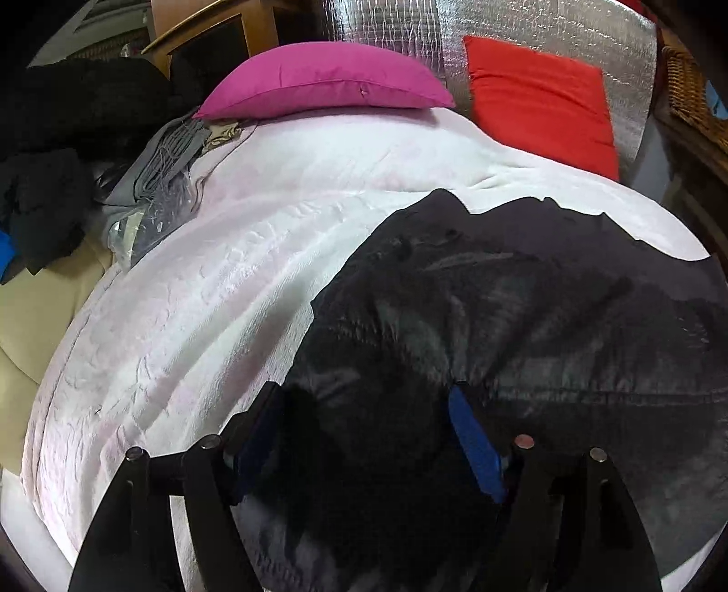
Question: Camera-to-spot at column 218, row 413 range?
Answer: 162 millimetres.

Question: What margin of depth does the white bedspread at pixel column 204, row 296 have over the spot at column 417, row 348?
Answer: 113 millimetres.

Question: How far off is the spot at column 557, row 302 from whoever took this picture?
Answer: 126 millimetres.

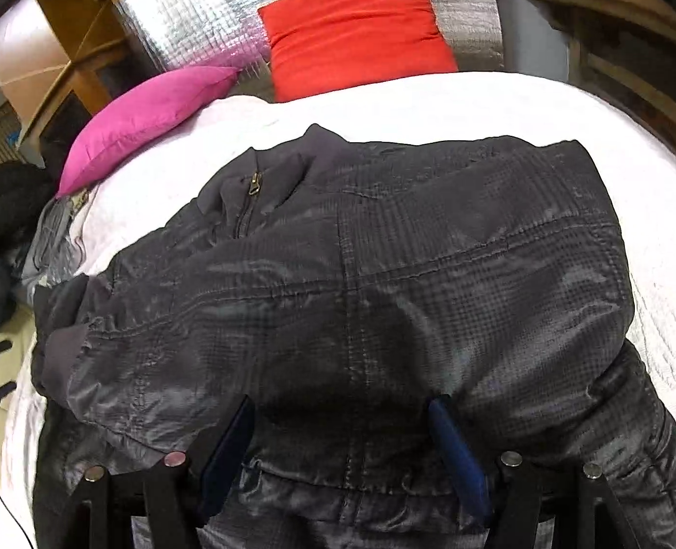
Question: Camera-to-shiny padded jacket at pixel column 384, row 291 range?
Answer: 139 millimetres.

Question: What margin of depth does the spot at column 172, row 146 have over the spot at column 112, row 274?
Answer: 168 millimetres.

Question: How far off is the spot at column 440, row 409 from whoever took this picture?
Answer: 91 millimetres.

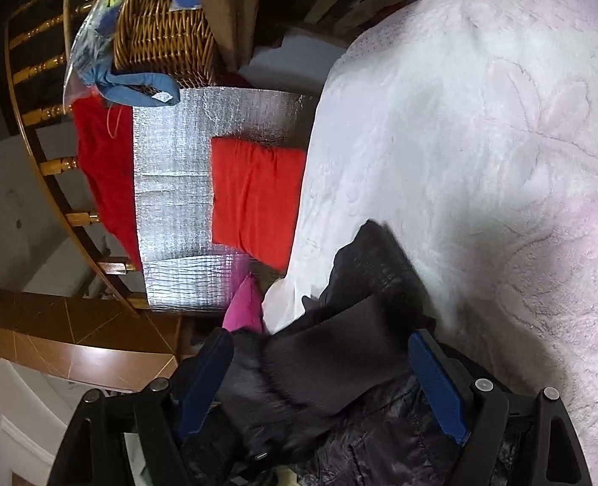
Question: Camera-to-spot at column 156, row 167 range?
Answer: 834 millimetres.

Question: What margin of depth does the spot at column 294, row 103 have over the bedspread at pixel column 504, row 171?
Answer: 682 millimetres.

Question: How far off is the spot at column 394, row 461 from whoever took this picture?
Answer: 180 millimetres.

